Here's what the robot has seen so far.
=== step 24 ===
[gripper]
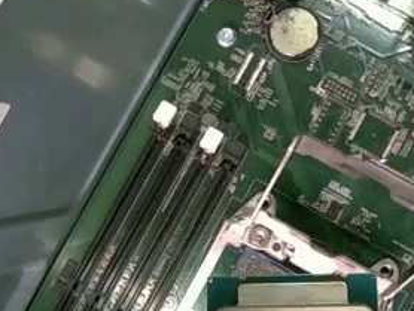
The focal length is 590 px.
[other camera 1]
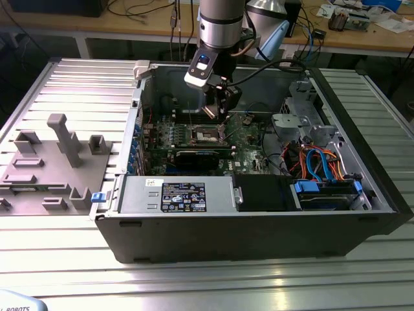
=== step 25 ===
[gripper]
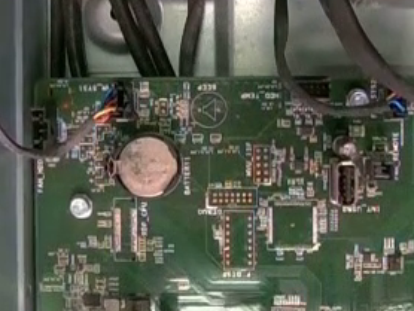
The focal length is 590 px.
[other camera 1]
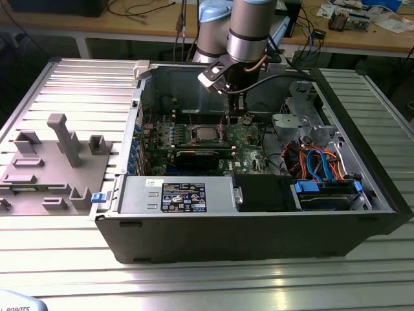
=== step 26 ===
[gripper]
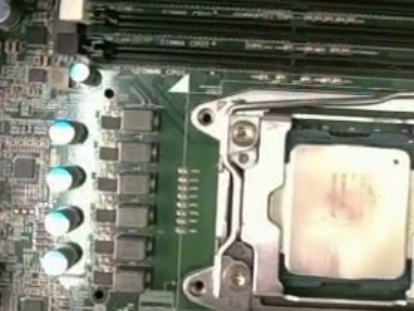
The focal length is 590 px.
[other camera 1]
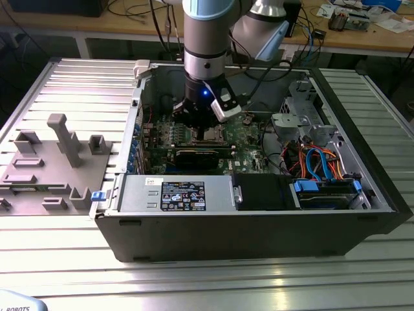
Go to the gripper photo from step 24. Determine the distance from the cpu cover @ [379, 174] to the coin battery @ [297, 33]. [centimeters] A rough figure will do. 7 centimeters.
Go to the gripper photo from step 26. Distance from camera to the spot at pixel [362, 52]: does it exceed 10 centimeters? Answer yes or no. Yes.
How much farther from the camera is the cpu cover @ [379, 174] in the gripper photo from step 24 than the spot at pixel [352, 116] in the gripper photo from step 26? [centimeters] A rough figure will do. 5 centimeters.
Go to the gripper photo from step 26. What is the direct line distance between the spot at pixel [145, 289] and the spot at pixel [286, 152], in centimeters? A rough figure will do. 6 centimeters.
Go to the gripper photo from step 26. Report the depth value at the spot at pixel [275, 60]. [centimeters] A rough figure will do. 19 centimeters.
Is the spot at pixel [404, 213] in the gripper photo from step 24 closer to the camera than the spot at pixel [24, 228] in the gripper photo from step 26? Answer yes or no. No.
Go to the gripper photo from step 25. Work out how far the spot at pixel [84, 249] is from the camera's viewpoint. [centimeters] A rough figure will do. 21 centimeters.
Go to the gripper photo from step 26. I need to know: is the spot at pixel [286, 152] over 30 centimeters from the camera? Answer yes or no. No.
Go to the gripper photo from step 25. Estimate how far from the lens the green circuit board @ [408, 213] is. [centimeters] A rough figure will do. 20 centimeters.
